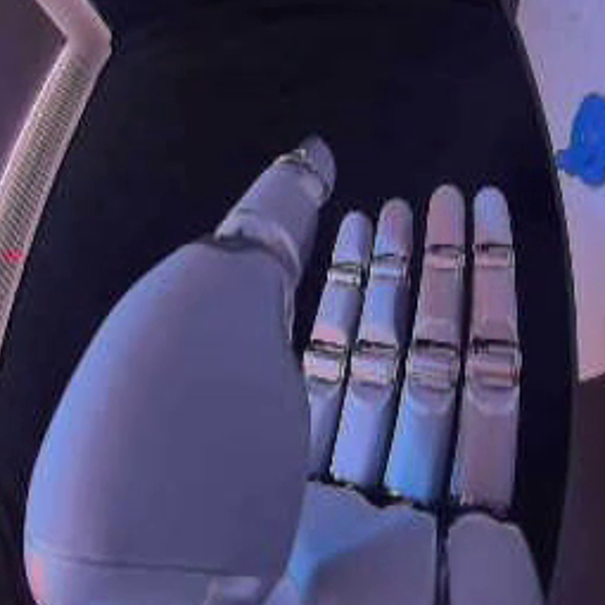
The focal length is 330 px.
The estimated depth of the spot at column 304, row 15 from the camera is 84 cm.
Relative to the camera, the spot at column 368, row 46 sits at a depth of 73 cm.
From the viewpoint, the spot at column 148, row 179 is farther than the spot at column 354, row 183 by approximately 23 cm.
